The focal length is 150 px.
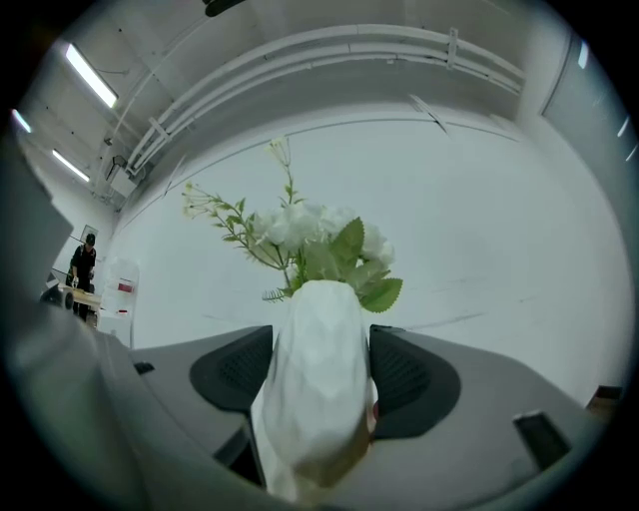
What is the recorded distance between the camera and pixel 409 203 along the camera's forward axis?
0.56 metres

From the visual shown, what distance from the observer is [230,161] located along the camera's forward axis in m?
1.06

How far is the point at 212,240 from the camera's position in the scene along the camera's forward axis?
0.76 m

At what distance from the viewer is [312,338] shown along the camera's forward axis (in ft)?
0.24

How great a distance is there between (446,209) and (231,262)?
3.271ft

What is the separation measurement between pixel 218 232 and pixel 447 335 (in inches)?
44.73

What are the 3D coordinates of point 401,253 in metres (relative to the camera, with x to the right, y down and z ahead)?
(0.290, -0.002, 0.497)

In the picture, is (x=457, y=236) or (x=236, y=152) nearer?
(x=457, y=236)

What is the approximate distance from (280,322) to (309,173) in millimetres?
735

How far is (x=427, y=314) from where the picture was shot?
1.311 ft

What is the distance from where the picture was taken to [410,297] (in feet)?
1.42

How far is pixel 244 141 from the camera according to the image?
1.16 meters

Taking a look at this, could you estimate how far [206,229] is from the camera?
31.86 inches

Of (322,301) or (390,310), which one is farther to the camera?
(390,310)

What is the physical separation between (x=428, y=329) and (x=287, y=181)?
913 mm

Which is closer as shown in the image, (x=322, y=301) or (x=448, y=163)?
(x=322, y=301)

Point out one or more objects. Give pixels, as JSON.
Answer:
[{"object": "vase", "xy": [315, 380]}, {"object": "flowers", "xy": [311, 234]}]

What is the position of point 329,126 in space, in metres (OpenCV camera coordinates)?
(0.073, -0.943, 0.919)
